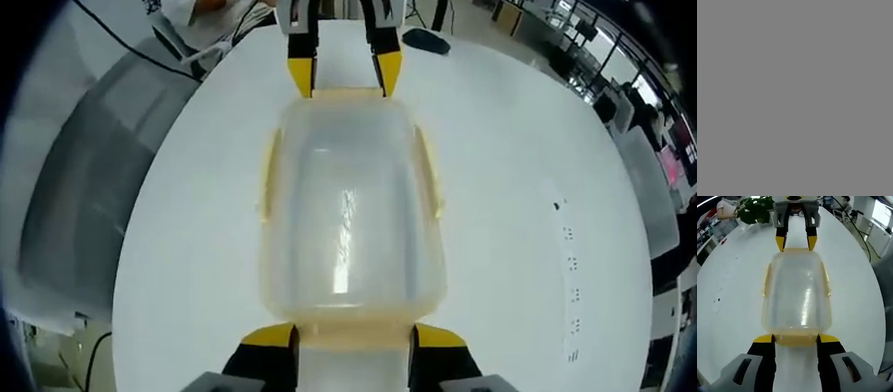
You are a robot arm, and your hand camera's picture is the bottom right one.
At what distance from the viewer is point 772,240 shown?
0.336 meters

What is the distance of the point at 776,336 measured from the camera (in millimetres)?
109

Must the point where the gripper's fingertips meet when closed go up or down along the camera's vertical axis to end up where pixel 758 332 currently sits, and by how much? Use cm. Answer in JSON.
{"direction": "down", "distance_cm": 4.2}

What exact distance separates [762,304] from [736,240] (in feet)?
1.874

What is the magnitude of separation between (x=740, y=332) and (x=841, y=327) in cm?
25.7

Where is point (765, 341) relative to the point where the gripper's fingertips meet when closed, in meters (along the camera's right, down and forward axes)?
(-0.034, 0.004, -0.039)

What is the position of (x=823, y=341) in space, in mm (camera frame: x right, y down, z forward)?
(32, 53, 82)

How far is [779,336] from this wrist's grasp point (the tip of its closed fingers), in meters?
0.027

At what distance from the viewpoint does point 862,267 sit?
0.797 feet

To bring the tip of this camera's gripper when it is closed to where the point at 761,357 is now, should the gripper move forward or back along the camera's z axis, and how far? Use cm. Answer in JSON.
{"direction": "back", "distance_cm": 6.9}

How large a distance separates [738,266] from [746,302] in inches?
6.84

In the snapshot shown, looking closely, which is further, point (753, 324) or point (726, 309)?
point (726, 309)

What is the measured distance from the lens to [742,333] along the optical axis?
0.592 feet

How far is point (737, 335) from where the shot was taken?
178 millimetres

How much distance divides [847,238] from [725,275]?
62.3cm

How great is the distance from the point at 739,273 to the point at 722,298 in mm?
115

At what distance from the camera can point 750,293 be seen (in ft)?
0.747

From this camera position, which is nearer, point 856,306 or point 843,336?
point 843,336

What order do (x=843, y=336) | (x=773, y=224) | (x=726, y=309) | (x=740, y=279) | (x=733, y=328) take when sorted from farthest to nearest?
(x=740, y=279) → (x=726, y=309) → (x=733, y=328) → (x=843, y=336) → (x=773, y=224)

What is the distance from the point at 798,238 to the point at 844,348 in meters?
0.429

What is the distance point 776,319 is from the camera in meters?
0.184

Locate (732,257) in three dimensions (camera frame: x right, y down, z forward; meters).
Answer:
(-0.314, -0.184, 0.324)

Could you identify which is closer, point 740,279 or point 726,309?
point 726,309

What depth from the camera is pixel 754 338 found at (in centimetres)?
17.6

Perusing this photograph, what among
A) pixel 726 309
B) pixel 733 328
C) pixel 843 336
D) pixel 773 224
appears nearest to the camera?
pixel 773 224

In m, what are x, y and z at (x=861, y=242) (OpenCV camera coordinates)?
(1.942, -1.523, 1.628)

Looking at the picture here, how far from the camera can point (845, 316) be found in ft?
0.600
